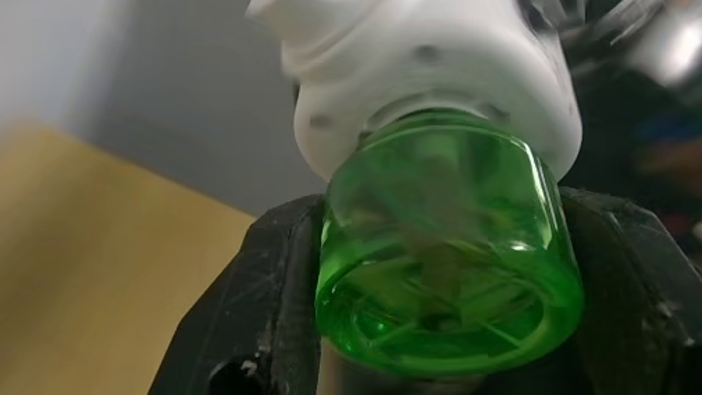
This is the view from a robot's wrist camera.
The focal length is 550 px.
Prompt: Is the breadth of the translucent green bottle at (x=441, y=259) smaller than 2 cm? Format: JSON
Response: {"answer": false}

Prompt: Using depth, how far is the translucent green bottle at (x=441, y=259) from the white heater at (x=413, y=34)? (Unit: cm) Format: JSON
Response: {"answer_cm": 3.9}

